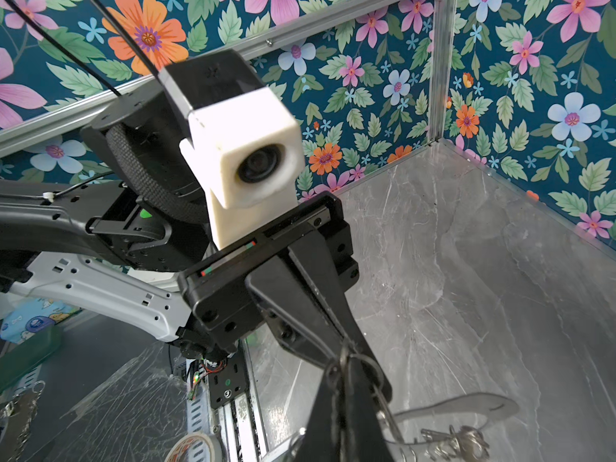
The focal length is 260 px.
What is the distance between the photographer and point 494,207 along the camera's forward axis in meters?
0.567

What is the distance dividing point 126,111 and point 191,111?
9.9cm

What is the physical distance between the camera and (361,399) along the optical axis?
7.2 cm

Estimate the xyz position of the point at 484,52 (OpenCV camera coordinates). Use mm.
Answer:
(409, -390, 542)

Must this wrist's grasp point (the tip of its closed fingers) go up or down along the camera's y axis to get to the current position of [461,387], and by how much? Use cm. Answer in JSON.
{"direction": "down", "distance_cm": 19.0}

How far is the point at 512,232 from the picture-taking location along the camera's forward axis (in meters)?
0.517

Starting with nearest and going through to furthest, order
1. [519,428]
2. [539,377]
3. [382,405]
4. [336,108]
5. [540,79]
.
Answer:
[382,405], [519,428], [539,377], [540,79], [336,108]

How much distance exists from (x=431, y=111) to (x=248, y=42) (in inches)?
21.78

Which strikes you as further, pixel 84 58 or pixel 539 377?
pixel 84 58

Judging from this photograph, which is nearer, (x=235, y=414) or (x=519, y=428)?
(x=519, y=428)

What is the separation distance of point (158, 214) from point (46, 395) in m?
0.682

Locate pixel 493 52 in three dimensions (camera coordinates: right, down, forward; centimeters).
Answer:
(41.6, -37.6, 52.1)

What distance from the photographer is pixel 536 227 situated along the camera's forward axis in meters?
0.507

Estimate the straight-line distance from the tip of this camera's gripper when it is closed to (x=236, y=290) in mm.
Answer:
65

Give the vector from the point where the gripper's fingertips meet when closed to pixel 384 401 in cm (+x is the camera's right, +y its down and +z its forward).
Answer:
(2.1, 2.0, 1.4)

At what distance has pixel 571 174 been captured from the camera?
0.468 metres

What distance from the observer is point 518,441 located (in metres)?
0.339

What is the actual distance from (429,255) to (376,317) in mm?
176

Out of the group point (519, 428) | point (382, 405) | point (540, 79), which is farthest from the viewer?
point (540, 79)

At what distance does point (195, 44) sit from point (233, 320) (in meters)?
0.547

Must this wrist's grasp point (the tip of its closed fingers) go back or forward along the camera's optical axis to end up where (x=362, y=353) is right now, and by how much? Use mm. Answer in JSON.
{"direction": "forward", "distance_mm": 18}

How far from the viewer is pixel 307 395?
0.076 m

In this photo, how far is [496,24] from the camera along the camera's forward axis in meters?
0.491

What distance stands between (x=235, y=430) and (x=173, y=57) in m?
0.639

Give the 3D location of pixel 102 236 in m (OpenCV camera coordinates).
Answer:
(-0.164, 0.004, 0.234)

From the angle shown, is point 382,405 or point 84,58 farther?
point 84,58

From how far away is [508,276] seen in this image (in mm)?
468
